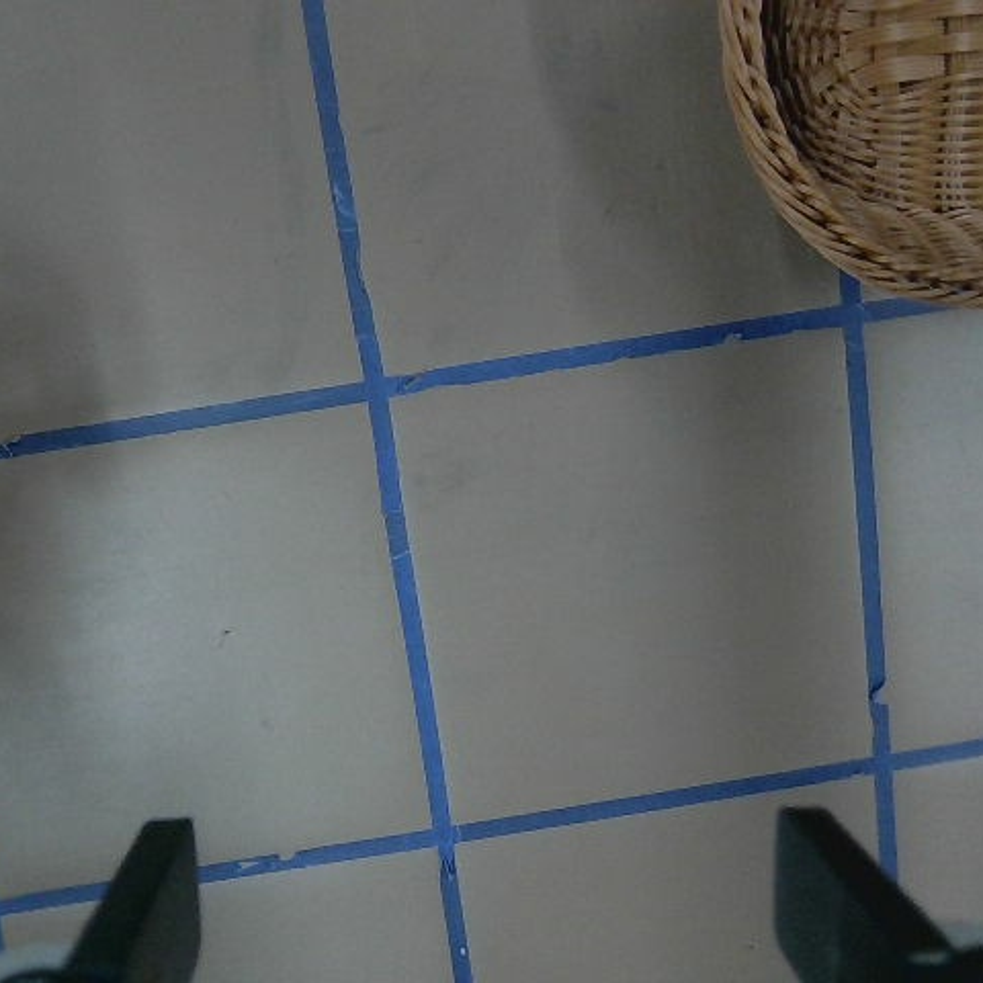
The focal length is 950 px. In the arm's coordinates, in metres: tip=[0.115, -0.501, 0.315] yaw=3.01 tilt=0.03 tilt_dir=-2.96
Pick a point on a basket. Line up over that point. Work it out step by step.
Basket: at (900, 121)
Spot straight below the gripper: (415, 543)
Gap right in the picture ≈ 0.225 m
Gap up in the picture ≈ 0.195 m
Picture right, in the arm's axes = (cos(yaw), sin(yaw)) = (cos(3.01), sin(3.01)) = (-0.991, 0.131)
Picture up, in the arm's axes = (-sin(yaw), cos(yaw)) = (-0.131, -0.991)
Move = gap right × picture right + gap up × picture up = 0.225 × (-0.991, 0.131) + 0.195 × (-0.131, -0.991) = (-0.249, -0.164) m
Goal = tip + move = (0.115, -0.501) + (-0.249, -0.164) = (-0.134, -0.665) m
Distance to move = √((-0.249)² + (-0.164)²) = 0.298 m
Lined up before moving (within 0.02 m)? 0.298 ≥ 0.02, so no
